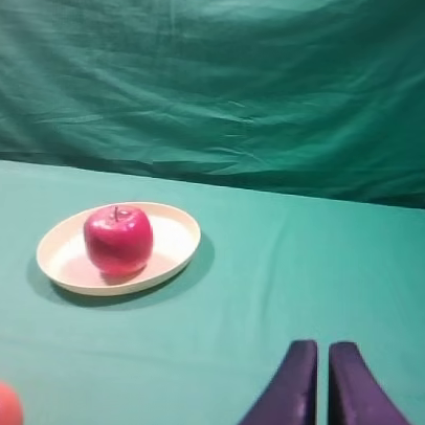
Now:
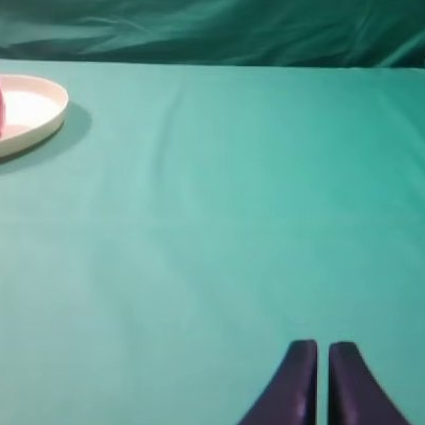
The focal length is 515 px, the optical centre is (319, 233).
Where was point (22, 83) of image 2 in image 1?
[164, 211]
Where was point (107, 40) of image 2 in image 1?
[230, 165]
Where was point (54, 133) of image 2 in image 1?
[187, 264]
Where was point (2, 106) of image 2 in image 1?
[152, 242]
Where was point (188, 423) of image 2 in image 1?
out of view
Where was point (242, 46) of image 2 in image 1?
[339, 180]
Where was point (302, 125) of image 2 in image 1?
[382, 275]
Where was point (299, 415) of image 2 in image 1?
on the gripper
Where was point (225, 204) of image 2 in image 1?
hidden
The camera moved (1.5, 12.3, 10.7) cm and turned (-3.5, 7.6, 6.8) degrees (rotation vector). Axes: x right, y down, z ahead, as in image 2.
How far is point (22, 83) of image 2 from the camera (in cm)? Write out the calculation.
In image 1: (164, 211)
Lens distortion: small
With the camera's turn undone = (164, 211) rotated by (3.5, -7.6, -6.8) degrees = (82, 201)
Parallax in y = 201 - 83 = 118 px
Pixels from centre = 201 - 233 = -32 px
Depth = (focal length * move down - pixels from centre * move ahead) / parallax = (515 * 12.3 - (-32) * 10.7) / 118 = (6334.5 - (-342.4)) / 118 = 6676.9 / 118 = 56.6 cm
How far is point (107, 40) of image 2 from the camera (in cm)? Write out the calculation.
In image 1: (230, 165)
Lens distortion: small
With the camera's turn undone = (230, 165) rotated by (3.5, -7.6, -6.8) degrees = (147, 146)
Parallax in y = 146 - 40 = 106 px
Pixels from centre = 146 - 233 = -87 px
Depth = (focal length * move down - pixels from centre * move ahead) / parallax = (515 * 12.3 - (-87) * 10.7) / 106 = (6334.5 - (-930.9)) / 106 = 7265.4 / 106 = 68.5 cm
